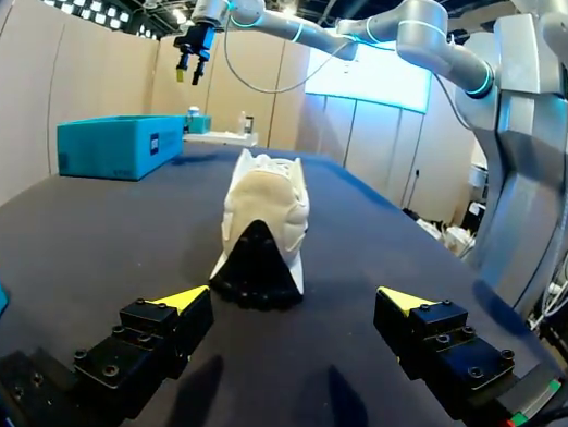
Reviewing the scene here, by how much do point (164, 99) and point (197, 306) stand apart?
9.674 feet

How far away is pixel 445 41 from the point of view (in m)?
0.313

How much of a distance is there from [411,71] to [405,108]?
0.305 m

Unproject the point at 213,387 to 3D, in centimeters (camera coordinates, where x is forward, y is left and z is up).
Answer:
(12.1, 5.0, -12.1)

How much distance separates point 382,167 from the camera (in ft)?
7.322

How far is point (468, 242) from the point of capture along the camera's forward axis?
1665 millimetres

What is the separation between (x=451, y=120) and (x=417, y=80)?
1155 millimetres

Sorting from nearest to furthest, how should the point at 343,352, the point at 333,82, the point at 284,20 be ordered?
the point at 343,352
the point at 284,20
the point at 333,82

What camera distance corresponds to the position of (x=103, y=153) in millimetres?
409

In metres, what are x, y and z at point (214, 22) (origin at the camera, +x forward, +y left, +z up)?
(0.465, 0.207, 0.538)

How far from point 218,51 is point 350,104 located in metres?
1.569

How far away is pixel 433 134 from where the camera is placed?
2.054m

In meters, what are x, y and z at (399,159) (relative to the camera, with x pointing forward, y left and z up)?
(2.229, -1.257, 0.579)

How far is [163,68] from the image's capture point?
212.2cm

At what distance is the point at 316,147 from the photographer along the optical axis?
7.448ft

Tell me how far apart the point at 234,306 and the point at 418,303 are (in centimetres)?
16.4

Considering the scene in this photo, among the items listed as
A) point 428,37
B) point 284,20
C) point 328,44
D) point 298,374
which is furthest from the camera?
point 328,44

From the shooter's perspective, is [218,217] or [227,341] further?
[218,217]

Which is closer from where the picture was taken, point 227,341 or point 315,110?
point 227,341

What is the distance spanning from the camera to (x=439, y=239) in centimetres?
197.8

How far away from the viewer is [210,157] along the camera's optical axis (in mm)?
760

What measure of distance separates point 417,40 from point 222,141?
1732 millimetres

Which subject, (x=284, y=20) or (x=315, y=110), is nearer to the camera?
(x=284, y=20)
